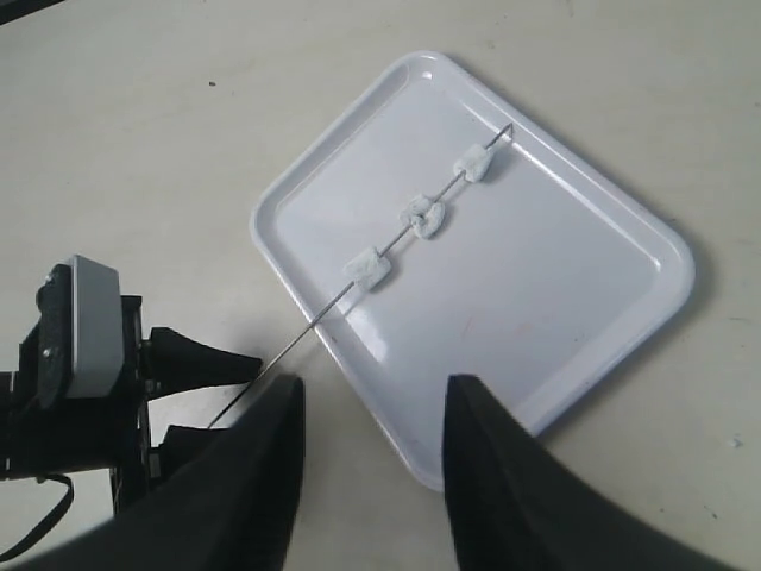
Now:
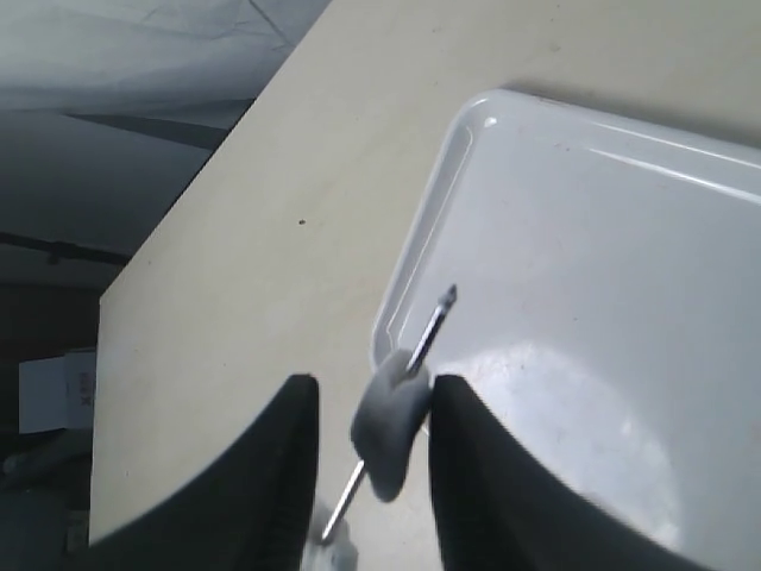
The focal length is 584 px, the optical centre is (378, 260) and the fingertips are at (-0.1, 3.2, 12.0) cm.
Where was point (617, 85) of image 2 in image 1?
[523, 90]
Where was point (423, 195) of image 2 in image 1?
[350, 109]
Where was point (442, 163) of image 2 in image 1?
[373, 91]
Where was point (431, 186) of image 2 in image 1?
[359, 104]
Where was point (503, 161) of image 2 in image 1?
[425, 109]
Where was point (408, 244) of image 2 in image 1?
[321, 142]
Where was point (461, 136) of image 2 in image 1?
[399, 76]
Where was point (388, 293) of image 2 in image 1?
[285, 175]
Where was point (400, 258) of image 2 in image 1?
[309, 151]
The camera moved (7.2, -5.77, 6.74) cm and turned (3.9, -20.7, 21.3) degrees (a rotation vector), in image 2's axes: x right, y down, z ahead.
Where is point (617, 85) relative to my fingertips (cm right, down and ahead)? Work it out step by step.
Same point in image 1: (523, 90)
Lens distortion: small
With the camera's turn undone = (523, 90) rotated by (-3.9, 20.7, -21.3) degrees = (689, 22)
Parallax in x = 689 − 617 = 72 px
Pixels from centre = 689 − 378 = 311 px
Depth = (focal length × move right − pixels from centre × move ahead) / parallax = (584 × 7.2 − 311 × 6.74) / 72 = (4204.8 − 2096.14) / 72 = 2108.66 / 72 = 29.3 cm
Right of the camera ≈ 11.8 cm
Down from the camera ≈ -8.7 cm
From the fingertips = (right, down, depth) − fingertips = (11.8, -8.7, 29.3) − (-0.1, 3.2, 12.0) = (11.9, -11.9, 17.3) cm
Between the fingers? no
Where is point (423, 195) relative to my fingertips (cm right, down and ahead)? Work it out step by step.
Same point in image 1: (350, 109)
Lens distortion: small
With the camera's turn undone = (350, 109) rotated by (-3.9, 20.7, -21.3) degrees = (513, 127)
Parallax in x = 513 − 423 = 90 px
Pixels from centre = 513 − 378 = 135 px
Depth = (focal length × move right − pixels from centre × move ahead) / parallax = (584 × 7.2 − 135 × 6.74) / 90 = (4204.8 − 909.9) / 90 = 3294.9 / 90 = 36.6 cm
Right of the camera = (x − centre x) × depth / focal length = (423 − 378) × 36.6 / 584 = 2.8 cm
Down from the camera = (y − centre y) × depth / focal length = (195 − 260) × 36.6 / 584 = -4.1 cm
From the fingertips = (right, down, depth) − fingertips = (2.8, -4.1, 36.6) − (-0.1, 3.2, 12.0) = (2.9, -7.3, 24.6) cm
Between the fingers? no
